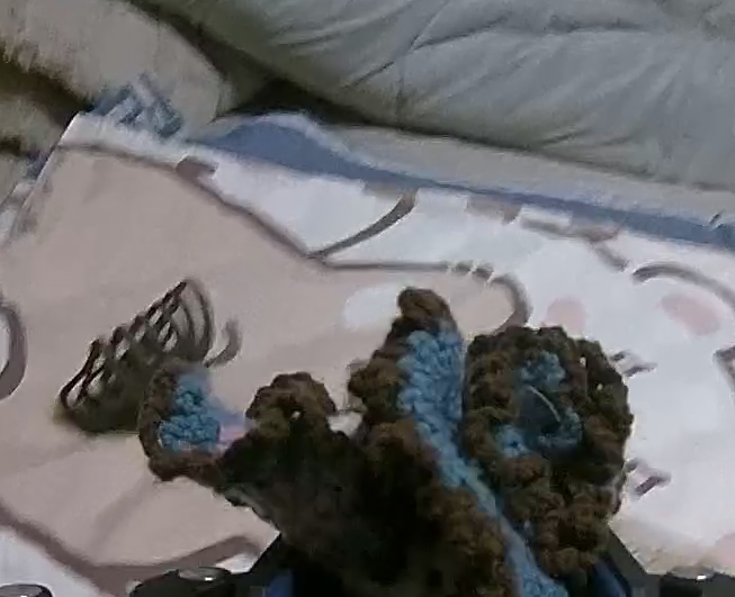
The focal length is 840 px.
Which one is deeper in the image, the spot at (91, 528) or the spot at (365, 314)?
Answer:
The spot at (365, 314).
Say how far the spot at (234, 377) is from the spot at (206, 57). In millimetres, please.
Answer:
386 millimeters.
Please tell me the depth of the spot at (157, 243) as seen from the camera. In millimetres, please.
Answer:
546 millimeters.
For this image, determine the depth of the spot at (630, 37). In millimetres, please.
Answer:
824 millimeters.
